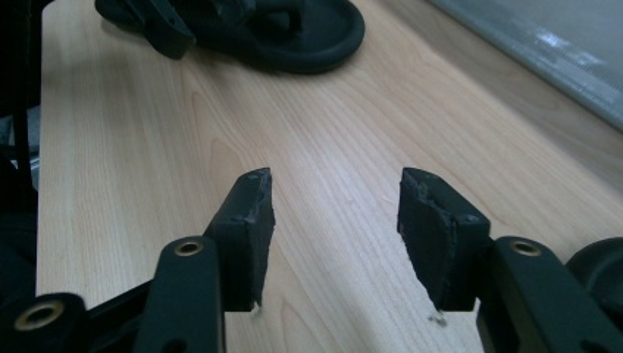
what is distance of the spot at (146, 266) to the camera 18.5 centimetres.
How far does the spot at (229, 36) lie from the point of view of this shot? 27.2 centimetres.
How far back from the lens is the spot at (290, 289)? 17.0 centimetres.
